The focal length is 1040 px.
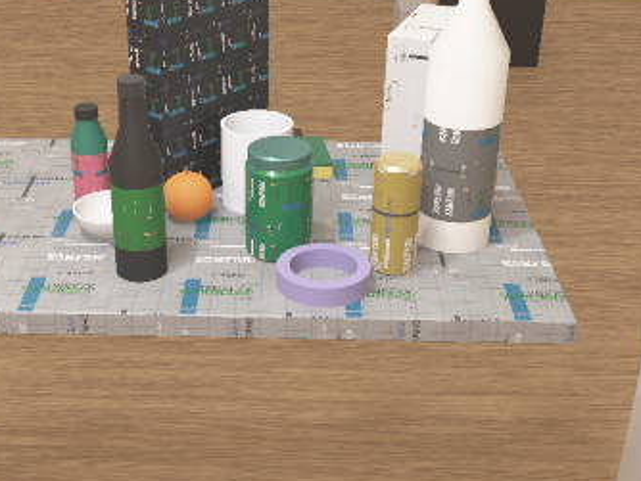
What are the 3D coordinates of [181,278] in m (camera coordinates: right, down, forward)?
(-0.158, 0.044, 1.178)

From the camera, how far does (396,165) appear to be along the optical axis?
1.14 m

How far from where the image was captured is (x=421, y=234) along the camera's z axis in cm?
126.6

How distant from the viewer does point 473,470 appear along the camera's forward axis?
85.97 inches

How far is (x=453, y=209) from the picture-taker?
1226 millimetres

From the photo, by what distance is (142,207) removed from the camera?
1126mm

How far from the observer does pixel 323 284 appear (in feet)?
3.70

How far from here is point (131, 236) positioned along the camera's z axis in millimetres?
1141

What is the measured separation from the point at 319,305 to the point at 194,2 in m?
0.41

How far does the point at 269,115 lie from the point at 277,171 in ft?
0.70

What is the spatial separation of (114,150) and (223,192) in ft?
0.84

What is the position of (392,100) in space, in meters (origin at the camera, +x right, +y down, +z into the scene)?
(0.092, -0.181, 1.367)

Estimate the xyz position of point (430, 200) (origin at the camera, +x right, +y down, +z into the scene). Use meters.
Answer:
(0.128, -0.047, 1.235)

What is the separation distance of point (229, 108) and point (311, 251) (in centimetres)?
27.7

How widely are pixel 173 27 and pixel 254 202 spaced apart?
0.24m

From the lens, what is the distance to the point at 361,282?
1.14 meters

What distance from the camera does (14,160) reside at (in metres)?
1.47

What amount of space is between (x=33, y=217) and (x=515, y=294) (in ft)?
1.98
